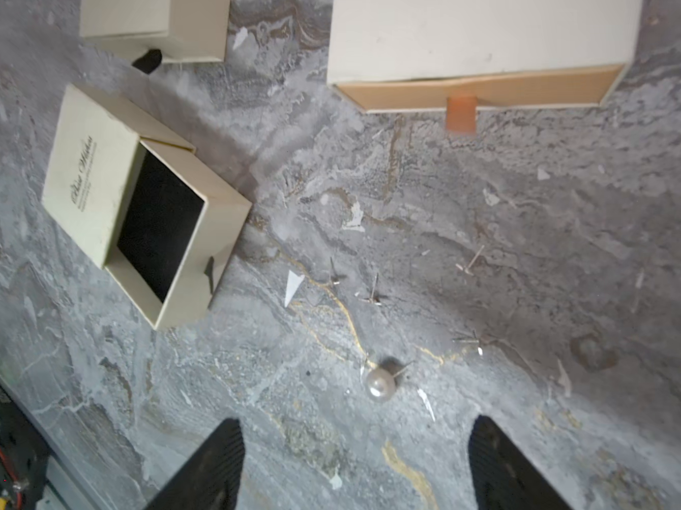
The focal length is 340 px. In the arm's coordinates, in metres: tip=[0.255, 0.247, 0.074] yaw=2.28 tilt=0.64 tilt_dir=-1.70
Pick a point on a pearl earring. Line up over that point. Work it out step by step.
Pearl earring: pixel (380, 382)
Where the gripper would land: (424, 366)
Offset right in the image ≈ -0.017 m
Offset up in the image ≈ -0.006 m
Image right, in the arm's axes = (cos(yaw), sin(yaw)) = (cos(2.28), sin(2.28)) = (-0.651, 0.759)
Image up, in the arm's axes = (-sin(yaw), cos(yaw)) = (-0.759, -0.651)
Move = offset right × image right + offset up × image up = -0.017 × (-0.651, 0.759) + (-0.006) × (-0.759, -0.651) = (0.016, -0.009) m
New position = tip + move = (0.255, 0.247) + (0.016, -0.009) = (0.271, 0.238) m
Length of the move = √(0.016² + (-0.009)²) = 0.018 m
Lined up before moving (within 0.02 m)? 0.018 < 0.02, so yes
